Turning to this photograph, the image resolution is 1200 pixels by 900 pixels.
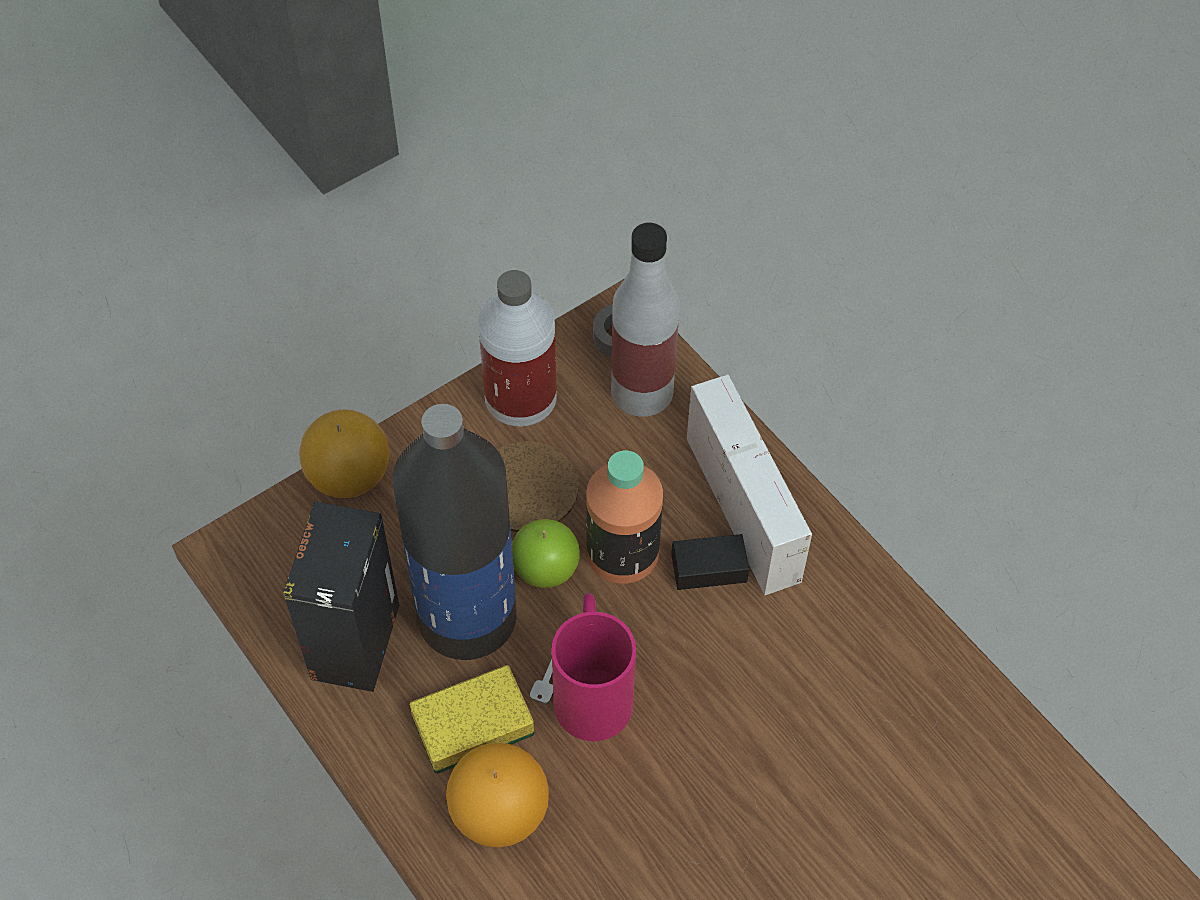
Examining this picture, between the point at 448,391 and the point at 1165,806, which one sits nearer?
the point at 448,391

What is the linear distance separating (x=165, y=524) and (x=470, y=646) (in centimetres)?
110.2

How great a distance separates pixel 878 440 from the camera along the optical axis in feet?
8.352

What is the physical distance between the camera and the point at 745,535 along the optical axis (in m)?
1.541

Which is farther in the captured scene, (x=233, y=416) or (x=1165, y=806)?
(x=233, y=416)

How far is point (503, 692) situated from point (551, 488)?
8.72 inches

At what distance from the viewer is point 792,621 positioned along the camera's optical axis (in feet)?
5.019

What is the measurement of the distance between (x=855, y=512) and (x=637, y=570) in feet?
3.289

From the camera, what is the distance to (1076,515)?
2.478 metres

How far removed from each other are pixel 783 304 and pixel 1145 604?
2.309 ft

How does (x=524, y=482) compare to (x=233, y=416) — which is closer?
(x=524, y=482)

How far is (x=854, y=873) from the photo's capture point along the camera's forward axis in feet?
4.615

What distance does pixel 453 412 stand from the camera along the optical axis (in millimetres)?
1273

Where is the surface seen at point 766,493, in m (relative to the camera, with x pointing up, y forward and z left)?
(-0.038, 1.497, -0.144)

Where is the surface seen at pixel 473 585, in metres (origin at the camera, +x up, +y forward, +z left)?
(-0.110, 1.397, 0.102)

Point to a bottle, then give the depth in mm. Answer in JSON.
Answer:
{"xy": [518, 352], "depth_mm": 1539}

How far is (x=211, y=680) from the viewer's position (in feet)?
7.649

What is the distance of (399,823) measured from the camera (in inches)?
56.19
